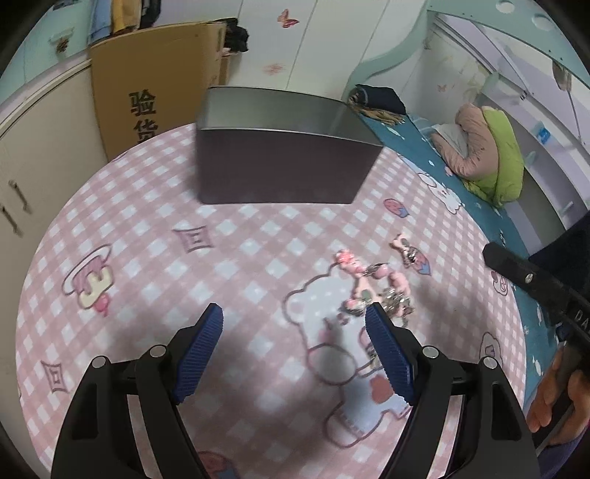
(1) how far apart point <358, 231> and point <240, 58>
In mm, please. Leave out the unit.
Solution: 1422
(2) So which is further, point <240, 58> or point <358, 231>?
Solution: point <240, 58>
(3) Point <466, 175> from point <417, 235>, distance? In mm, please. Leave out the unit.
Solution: 1288
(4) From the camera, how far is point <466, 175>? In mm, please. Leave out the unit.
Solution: 1043
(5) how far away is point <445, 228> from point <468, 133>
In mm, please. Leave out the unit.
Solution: 1389
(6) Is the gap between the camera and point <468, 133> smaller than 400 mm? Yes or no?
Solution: No
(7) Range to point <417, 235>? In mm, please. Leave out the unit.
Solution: 217
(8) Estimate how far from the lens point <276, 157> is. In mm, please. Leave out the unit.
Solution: 150
